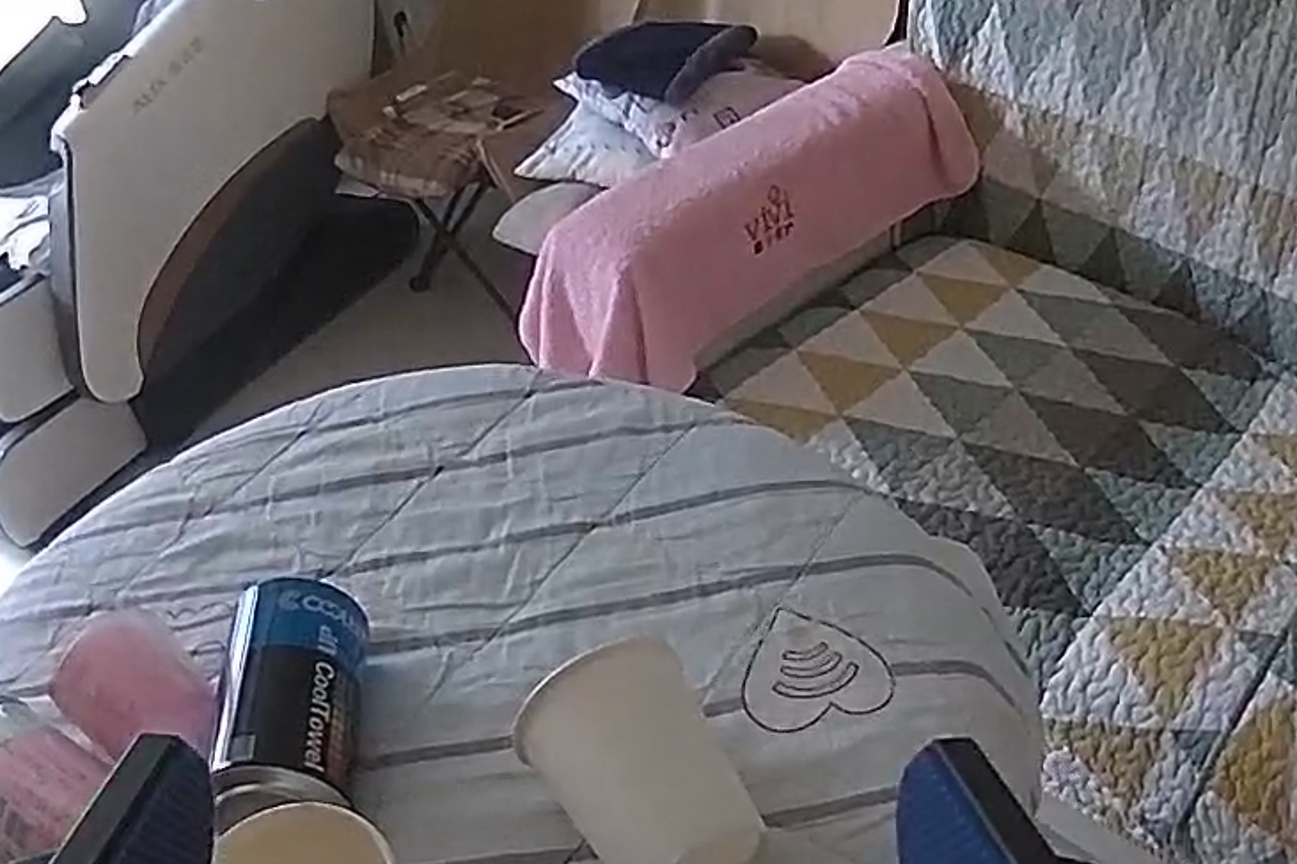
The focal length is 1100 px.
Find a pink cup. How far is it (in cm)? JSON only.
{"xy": [130, 678], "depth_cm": 46.3}
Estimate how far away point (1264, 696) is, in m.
0.72
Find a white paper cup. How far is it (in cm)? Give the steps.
Location: (623, 742)
Endpoints: (573, 820), (717, 744)
Apparent size = sqrt((717 - 573)**2 + (820 - 744)**2) = 163 px
Actual size ~ 5.9 cm
Depth = focal length * actual size / apparent size = 1100 * 5.9 / 163 = 39.8 cm
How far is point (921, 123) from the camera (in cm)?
126.2
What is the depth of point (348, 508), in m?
0.61
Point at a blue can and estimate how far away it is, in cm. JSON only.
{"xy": [288, 733], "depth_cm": 41.9}
